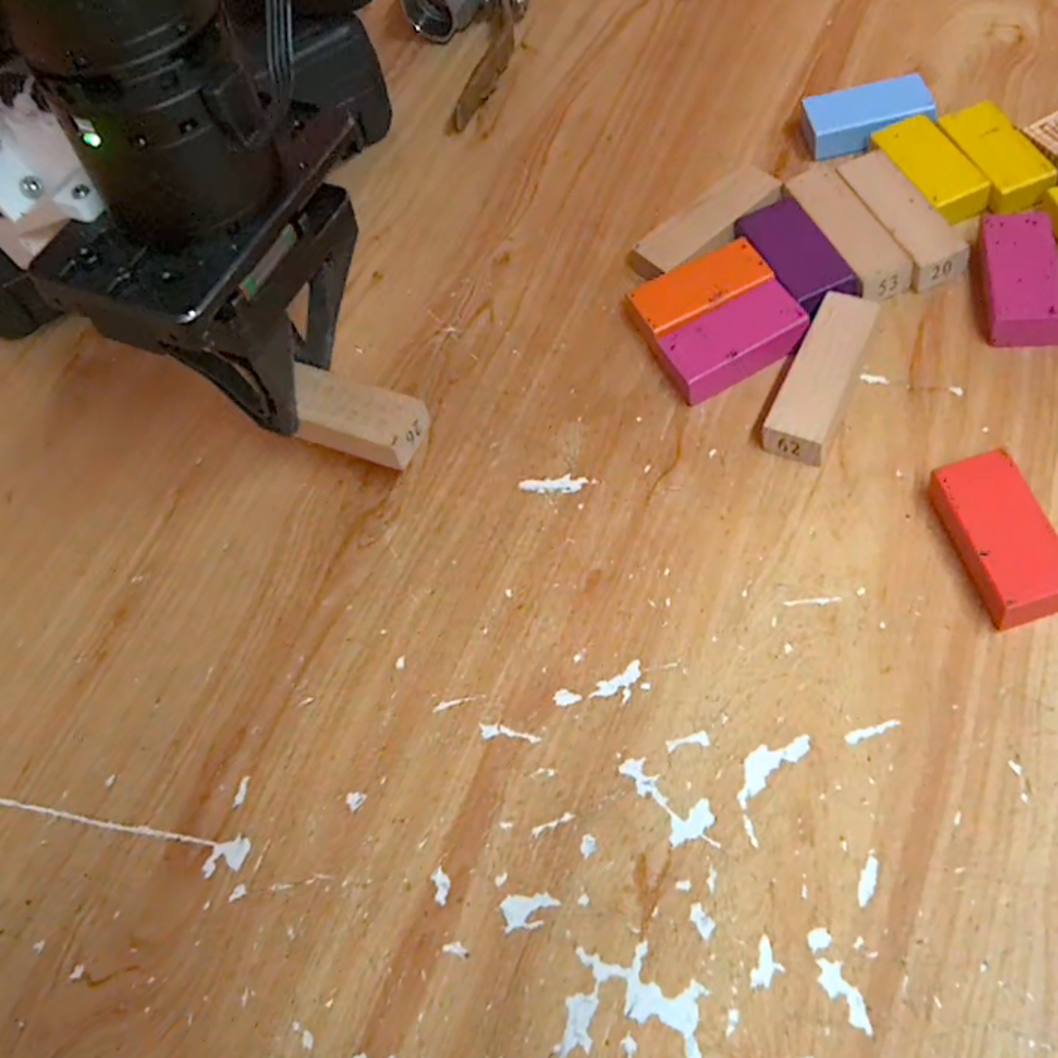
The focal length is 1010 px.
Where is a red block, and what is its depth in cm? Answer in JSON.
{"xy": [1006, 540], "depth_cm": 35.8}
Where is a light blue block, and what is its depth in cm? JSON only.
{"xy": [846, 115], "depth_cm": 49.3}
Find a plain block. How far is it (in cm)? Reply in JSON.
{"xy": [826, 365], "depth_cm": 41.5}
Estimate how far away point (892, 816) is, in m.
0.326
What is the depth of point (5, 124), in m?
0.317
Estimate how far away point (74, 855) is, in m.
0.356
